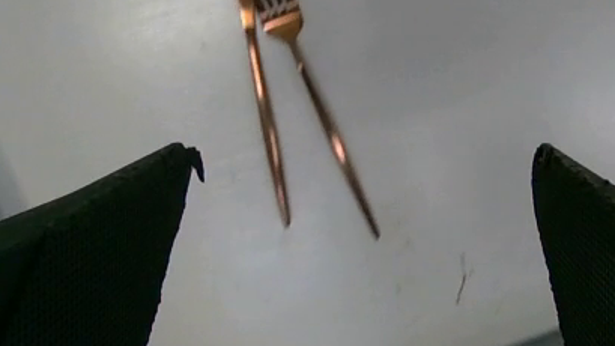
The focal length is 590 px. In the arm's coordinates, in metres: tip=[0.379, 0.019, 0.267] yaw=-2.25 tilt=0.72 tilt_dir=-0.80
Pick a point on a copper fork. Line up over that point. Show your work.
Copper fork: at (278, 6)
Going straight down, the gripper lands at: (335, 49)
Gap right in the image ≈ -0.035 m
Gap up in the image ≈ 0.028 m
Image right, in the arm's axes = (cos(yaw), sin(yaw)) = (cos(-2.25), sin(-2.25)) = (-0.628, -0.778)
Image up, in the arm's axes = (-sin(yaw), cos(yaw)) = (0.778, -0.628)
Move = gap right × image right + gap up × image up = -0.035 × (-0.628, -0.778) + 0.028 × (0.778, -0.628) = (0.044, 0.010) m
Goal = tip + move = (0.379, 0.019) + (0.044, 0.010) = (0.423, 0.029) m
Distance to move = √(0.044² + 0.010²) = 0.045 m
Already lined up (within 0.02 m)? 0.045 ≥ 0.02, so no
